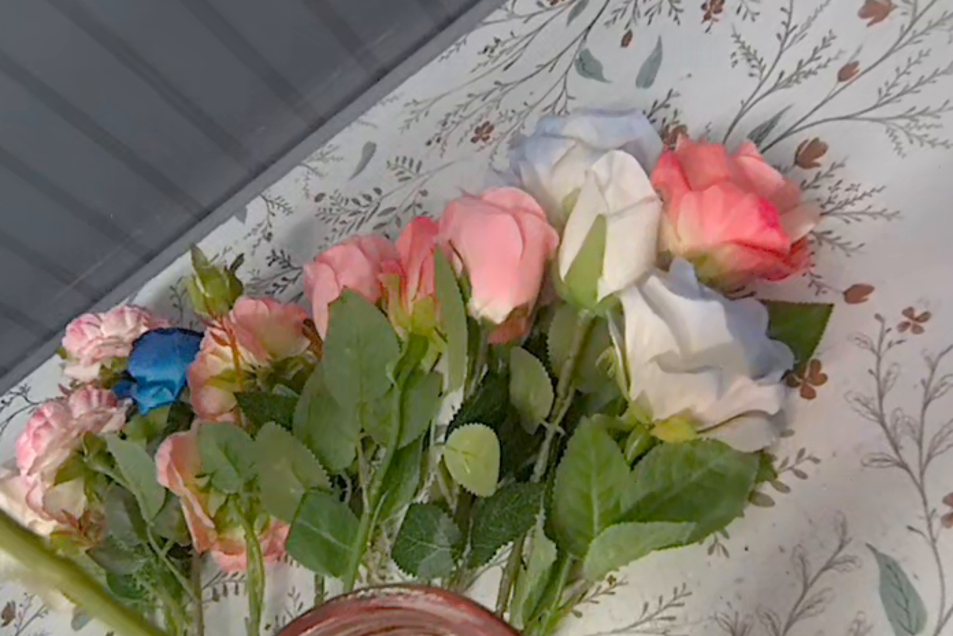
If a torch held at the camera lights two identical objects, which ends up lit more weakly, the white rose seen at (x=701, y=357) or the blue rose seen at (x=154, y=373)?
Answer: The blue rose.
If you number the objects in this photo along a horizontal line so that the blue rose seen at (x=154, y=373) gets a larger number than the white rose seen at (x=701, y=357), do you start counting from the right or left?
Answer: Right.
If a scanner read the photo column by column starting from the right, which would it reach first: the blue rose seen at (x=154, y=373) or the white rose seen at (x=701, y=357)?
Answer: The white rose.
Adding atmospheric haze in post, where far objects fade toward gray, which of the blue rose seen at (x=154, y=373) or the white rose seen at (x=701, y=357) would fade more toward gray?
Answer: The blue rose.
